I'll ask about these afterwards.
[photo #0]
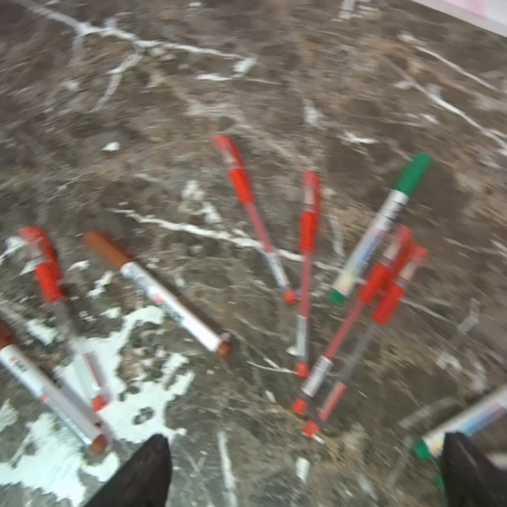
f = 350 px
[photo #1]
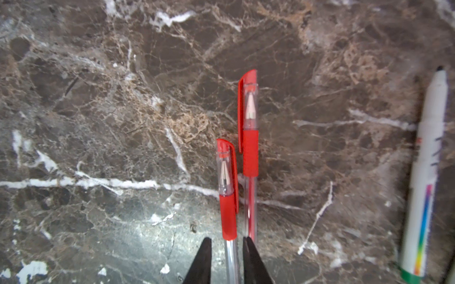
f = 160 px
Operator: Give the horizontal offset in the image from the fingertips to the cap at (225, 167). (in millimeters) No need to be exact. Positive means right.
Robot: 1
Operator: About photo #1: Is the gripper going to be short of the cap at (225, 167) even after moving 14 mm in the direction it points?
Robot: yes
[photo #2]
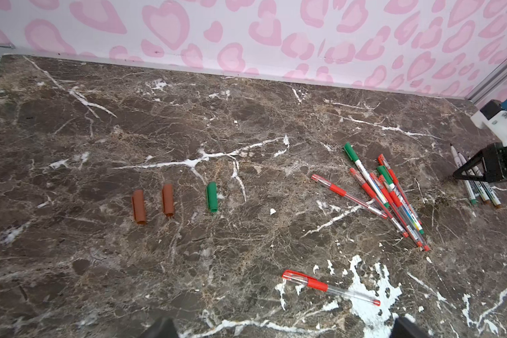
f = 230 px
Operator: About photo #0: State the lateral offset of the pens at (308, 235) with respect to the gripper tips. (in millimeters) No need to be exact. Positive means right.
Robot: 7
